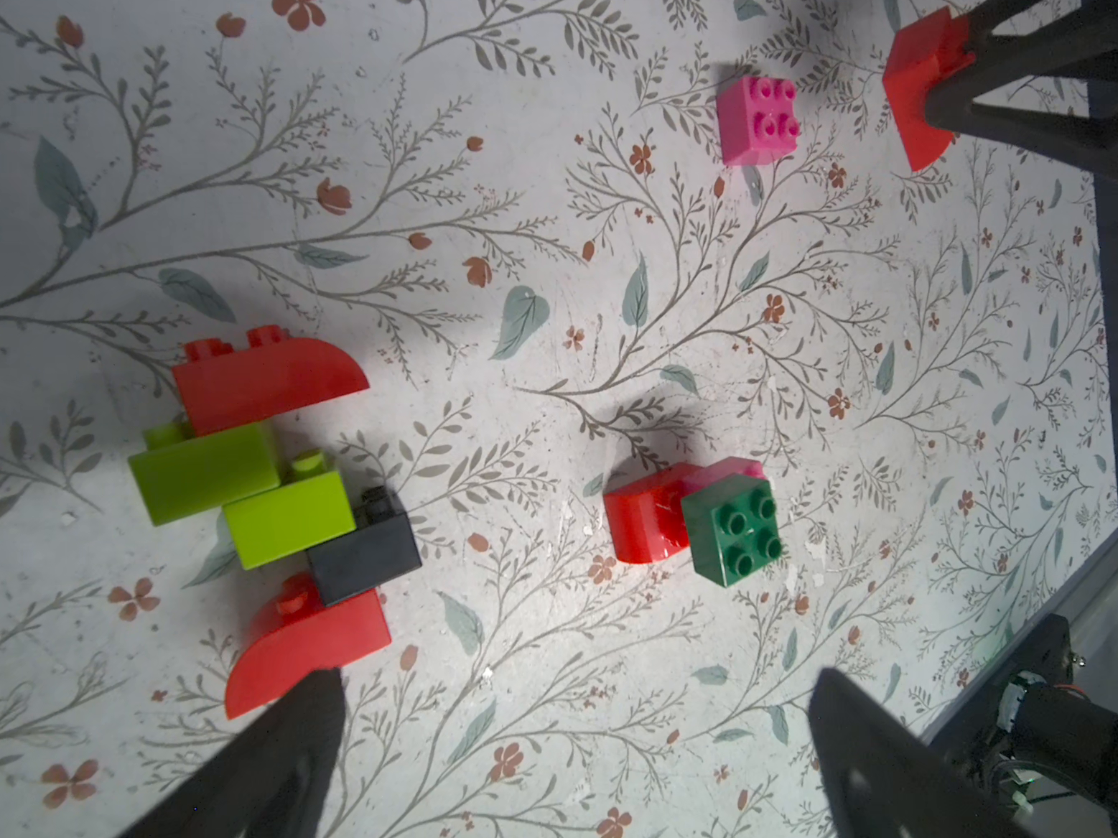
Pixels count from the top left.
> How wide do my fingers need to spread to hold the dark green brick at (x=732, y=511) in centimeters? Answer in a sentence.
Side to side, the width of the dark green brick at (x=732, y=511) is about 3.6 cm.
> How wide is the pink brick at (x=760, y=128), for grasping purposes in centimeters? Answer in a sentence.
Width-wise, the pink brick at (x=760, y=128) comes in at 3.7 cm.
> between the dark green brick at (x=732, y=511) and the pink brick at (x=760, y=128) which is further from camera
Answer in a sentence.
Between the dark green brick at (x=732, y=511) and the pink brick at (x=760, y=128), the object deeper in the scene is the pink brick.
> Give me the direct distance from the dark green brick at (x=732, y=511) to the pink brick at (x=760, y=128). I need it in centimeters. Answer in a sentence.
Taking depth into account, the dark green brick at (x=732, y=511) and the pink brick at (x=760, y=128) are 17.2 cm apart.
